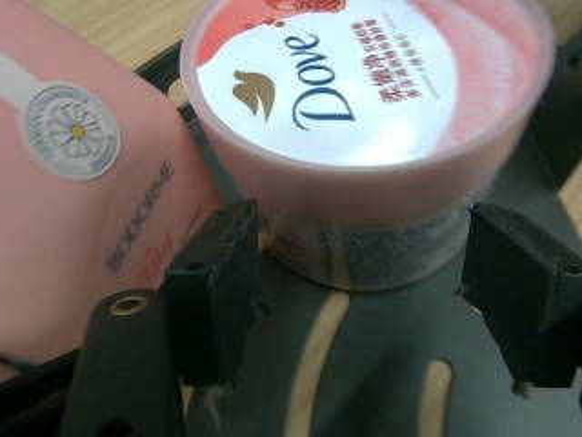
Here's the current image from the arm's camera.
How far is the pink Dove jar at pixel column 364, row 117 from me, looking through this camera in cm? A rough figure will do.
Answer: 9
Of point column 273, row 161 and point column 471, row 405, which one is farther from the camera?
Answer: point column 471, row 405
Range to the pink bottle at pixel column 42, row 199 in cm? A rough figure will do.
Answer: 7
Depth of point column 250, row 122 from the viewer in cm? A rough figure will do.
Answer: 9
